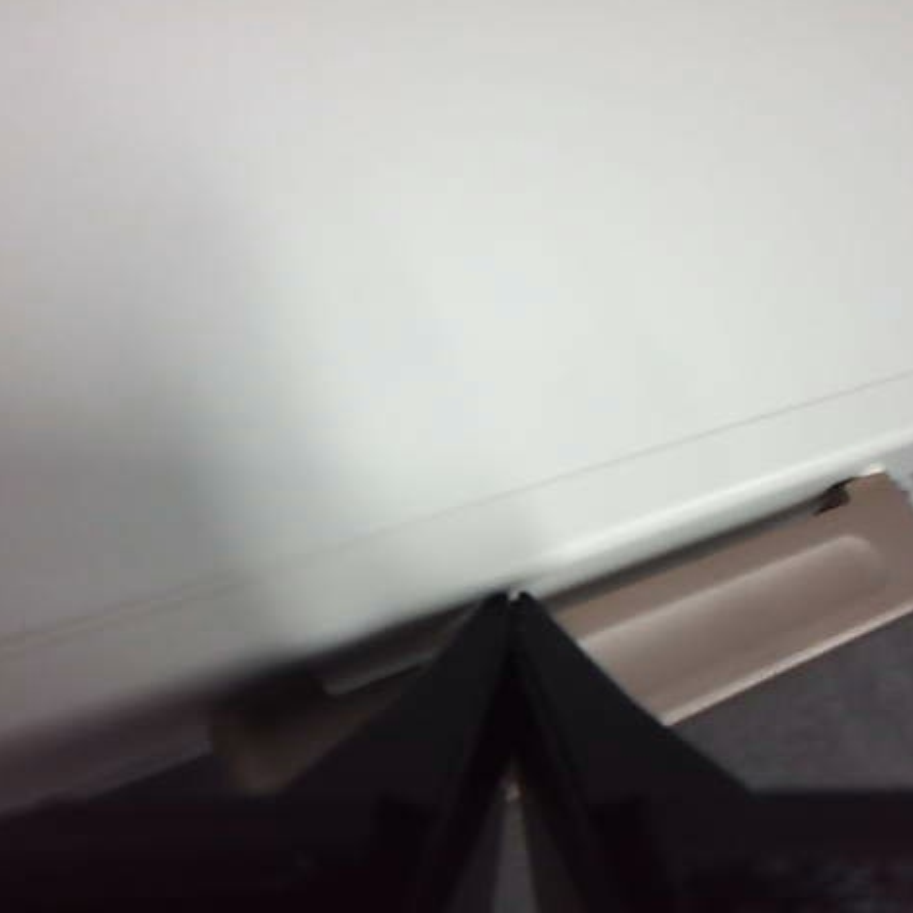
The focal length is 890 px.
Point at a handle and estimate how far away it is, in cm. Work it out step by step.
Pixel: (751, 610)
Edge pixels: (740, 534), (795, 665)
Size in the image = √((795 - 740)² + (665 - 534)²) = 142 px
Real size ≈ 2.5 cm
Depth = focal length × real size / size in the image = 890 × 2.5 / 142 = 15.7 cm
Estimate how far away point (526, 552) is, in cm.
13.5
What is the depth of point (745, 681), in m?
0.147
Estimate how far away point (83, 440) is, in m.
0.127
